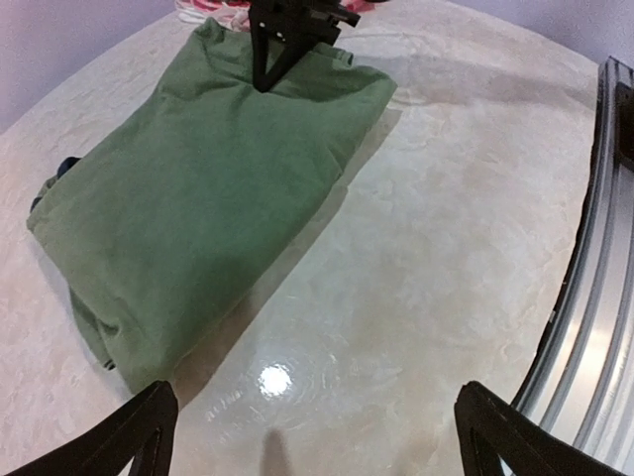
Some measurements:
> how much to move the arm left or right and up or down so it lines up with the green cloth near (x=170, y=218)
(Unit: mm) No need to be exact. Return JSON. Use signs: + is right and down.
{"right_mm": -95, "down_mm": -8}
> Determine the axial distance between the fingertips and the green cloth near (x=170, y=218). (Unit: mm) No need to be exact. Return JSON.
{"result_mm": 130}
